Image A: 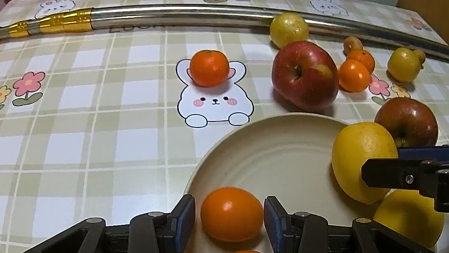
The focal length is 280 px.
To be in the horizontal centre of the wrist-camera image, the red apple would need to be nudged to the left.
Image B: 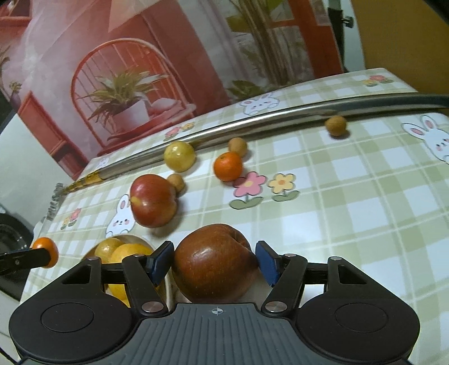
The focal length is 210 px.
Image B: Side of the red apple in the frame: left.
